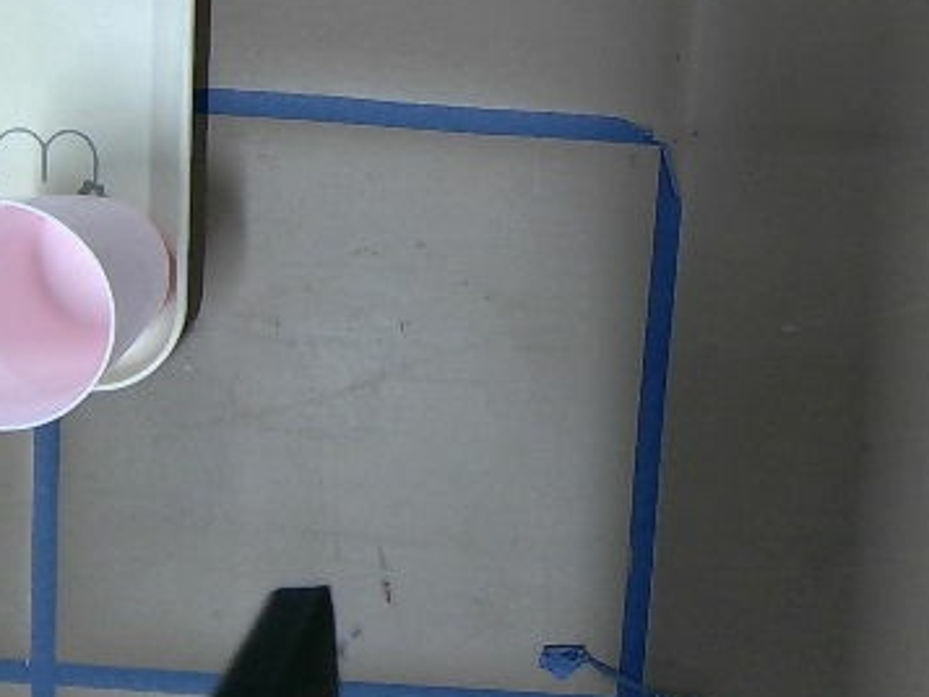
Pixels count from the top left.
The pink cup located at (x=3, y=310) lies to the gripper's left.
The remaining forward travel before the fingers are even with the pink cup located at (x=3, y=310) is 28.0cm.
